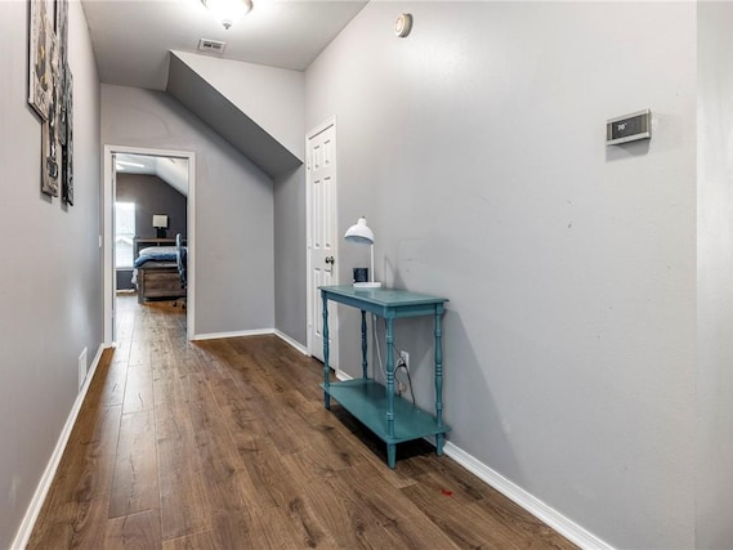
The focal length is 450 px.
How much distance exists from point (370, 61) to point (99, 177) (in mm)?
2970

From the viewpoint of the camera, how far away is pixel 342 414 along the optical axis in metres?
2.72

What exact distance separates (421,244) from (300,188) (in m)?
2.19

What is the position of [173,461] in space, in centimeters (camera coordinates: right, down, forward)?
(-90, 87, 212)

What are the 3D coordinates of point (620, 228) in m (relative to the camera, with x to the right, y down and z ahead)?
(0.77, -0.14, 1.37)

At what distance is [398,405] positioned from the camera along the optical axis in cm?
245

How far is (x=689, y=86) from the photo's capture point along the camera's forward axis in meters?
1.19

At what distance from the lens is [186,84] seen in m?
4.14

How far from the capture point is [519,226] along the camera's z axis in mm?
1741

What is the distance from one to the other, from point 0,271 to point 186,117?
379 centimetres

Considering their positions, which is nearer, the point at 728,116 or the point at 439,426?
the point at 728,116

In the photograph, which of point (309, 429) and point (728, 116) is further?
point (309, 429)

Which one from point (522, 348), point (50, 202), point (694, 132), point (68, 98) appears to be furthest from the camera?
point (68, 98)

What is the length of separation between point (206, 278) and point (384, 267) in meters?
2.79

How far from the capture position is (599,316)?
144 centimetres

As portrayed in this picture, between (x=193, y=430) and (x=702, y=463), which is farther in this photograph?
(x=193, y=430)

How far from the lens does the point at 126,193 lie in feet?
32.3

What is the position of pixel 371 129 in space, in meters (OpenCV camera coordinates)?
(0.03, -0.93, 2.91)

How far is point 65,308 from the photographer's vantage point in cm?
240

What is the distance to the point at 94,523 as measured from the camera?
1.64m

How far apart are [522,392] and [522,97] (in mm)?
1130

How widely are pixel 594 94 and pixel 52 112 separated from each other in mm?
2247

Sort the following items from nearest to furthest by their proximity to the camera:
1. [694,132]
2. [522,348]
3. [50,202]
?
[694,132] → [522,348] → [50,202]
